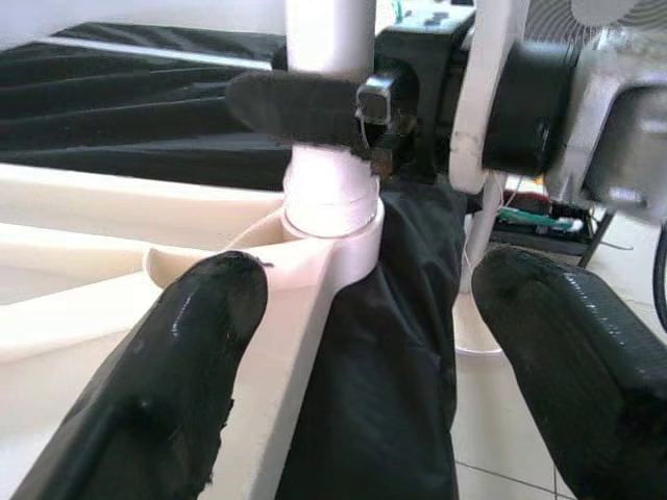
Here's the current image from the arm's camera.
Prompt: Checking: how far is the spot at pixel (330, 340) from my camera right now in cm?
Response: 18.6 cm.

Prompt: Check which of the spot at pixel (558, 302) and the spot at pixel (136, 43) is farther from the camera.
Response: The spot at pixel (136, 43).

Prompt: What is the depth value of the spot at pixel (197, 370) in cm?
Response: 6.3 cm.

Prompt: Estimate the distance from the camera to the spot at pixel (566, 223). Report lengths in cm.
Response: 92.6 cm.

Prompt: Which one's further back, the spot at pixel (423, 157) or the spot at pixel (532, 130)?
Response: The spot at pixel (423, 157).

